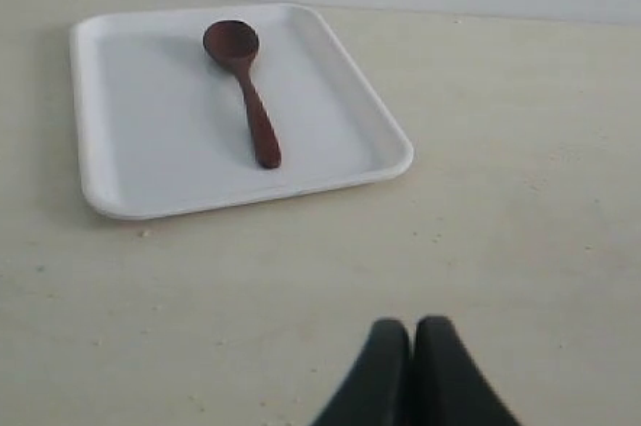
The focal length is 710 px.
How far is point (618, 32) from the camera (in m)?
0.689
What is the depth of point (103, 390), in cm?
31.0
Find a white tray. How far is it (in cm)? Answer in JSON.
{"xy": [161, 120], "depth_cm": 47.8}
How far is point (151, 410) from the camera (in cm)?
30.4
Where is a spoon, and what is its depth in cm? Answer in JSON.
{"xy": [232, 42], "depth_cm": 54.9}
